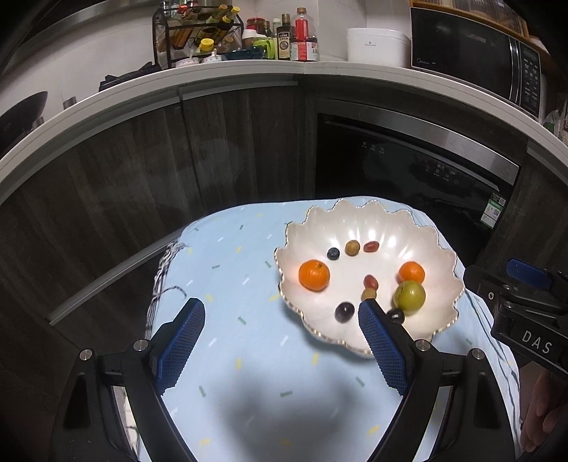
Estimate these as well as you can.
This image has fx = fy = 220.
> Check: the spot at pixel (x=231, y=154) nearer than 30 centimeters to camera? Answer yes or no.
No
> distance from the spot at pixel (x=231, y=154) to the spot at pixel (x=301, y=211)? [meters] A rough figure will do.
0.24 meters
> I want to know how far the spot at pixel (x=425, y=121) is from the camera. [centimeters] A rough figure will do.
37 centimeters
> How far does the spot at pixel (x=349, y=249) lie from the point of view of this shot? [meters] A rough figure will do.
0.36 meters
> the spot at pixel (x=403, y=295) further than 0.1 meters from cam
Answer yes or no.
Yes
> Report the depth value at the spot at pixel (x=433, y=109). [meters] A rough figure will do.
0.33 meters
